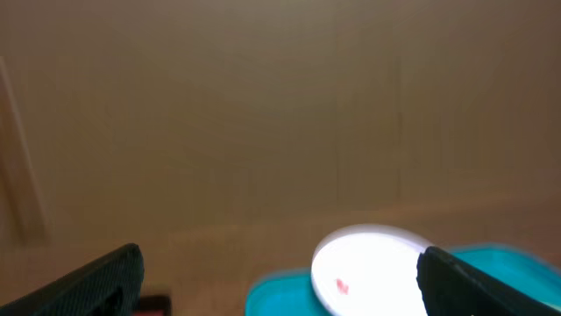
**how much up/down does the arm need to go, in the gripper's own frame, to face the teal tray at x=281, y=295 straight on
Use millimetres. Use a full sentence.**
In end-effector coordinates, the vertical delta from the gripper's pointing axis to the teal tray is 281mm down.

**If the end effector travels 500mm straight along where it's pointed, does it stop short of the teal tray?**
no

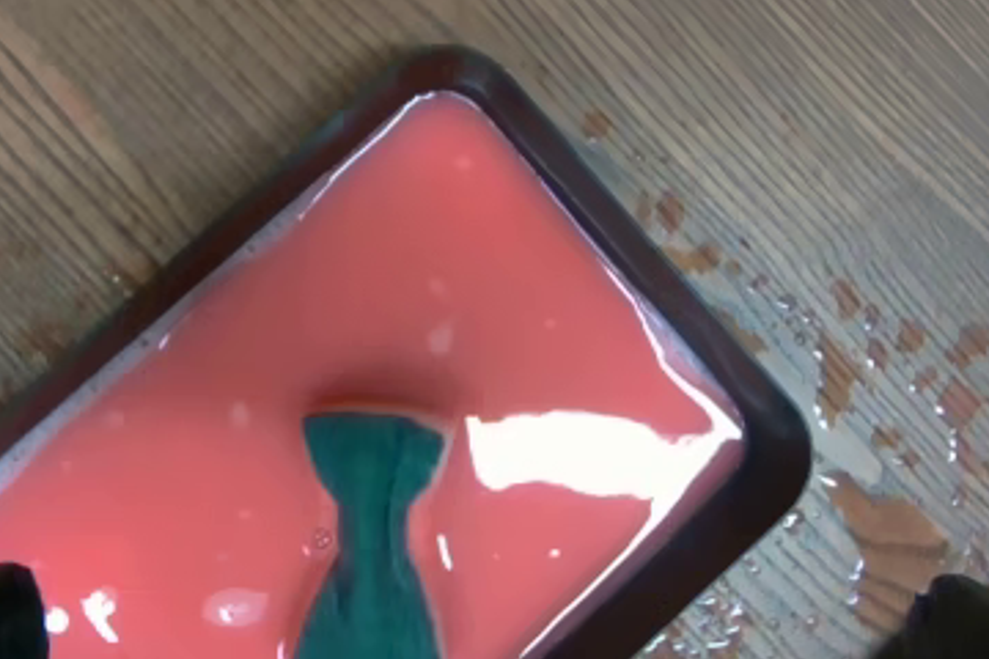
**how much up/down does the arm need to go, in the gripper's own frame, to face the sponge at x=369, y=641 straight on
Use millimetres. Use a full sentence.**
In end-effector coordinates, the vertical delta from the gripper's pointing axis to the sponge is 148mm down.

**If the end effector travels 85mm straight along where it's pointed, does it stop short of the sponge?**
yes

